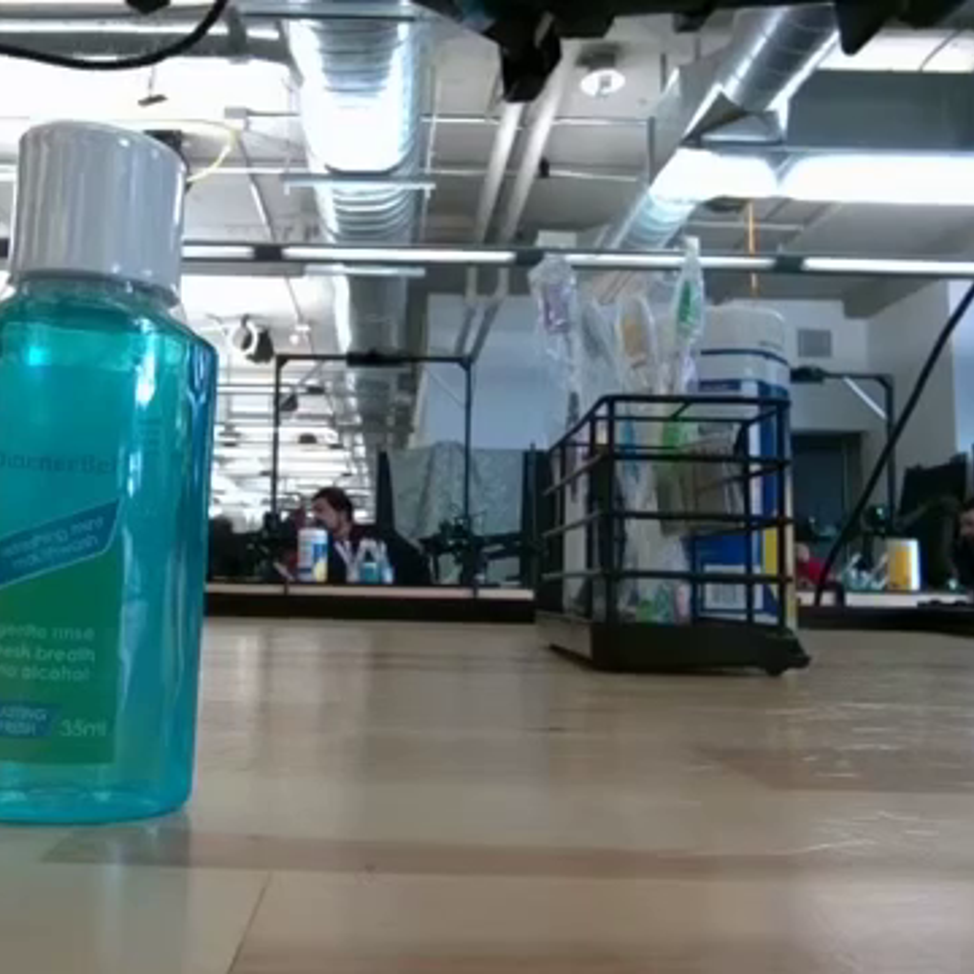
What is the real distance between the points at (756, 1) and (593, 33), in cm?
6.4
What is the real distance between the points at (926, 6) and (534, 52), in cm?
16.6
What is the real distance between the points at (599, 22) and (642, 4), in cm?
1.9
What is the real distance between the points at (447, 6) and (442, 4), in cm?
0.3
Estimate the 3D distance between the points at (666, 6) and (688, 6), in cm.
0.9
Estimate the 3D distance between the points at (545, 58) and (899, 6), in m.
0.142
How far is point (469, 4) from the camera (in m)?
0.352
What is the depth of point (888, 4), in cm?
33.9
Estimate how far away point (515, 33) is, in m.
0.362
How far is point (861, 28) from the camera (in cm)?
35.6
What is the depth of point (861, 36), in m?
0.358
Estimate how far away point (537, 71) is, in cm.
40.4
